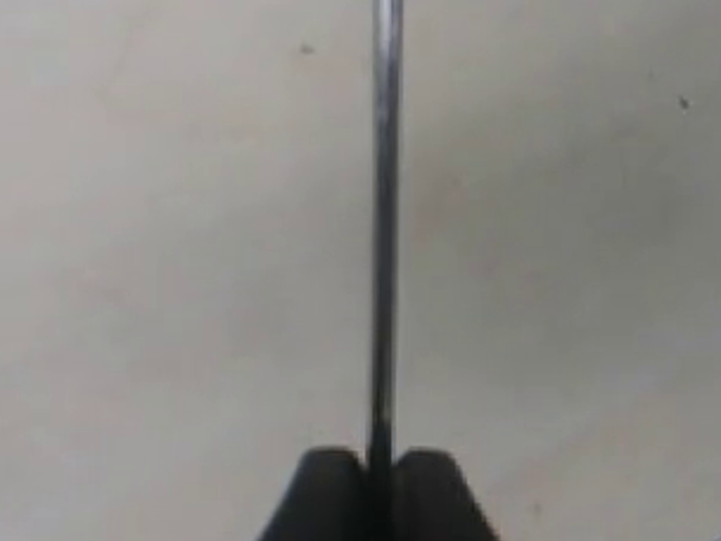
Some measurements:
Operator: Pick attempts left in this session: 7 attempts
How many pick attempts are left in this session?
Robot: 7 attempts
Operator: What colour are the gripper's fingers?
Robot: Black
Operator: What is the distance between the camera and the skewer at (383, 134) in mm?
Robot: Looks like 210 millimeters.
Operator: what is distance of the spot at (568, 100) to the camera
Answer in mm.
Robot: The spot at (568, 100) sits about 228 millimeters away.
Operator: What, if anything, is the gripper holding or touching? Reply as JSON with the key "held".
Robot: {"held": "a thin, shiny metal-looking rod"}
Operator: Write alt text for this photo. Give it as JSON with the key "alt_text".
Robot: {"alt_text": "Two dark gripper fingers with a thin, shiny grey rod between them, above a pale surface with a few small dark specks."}
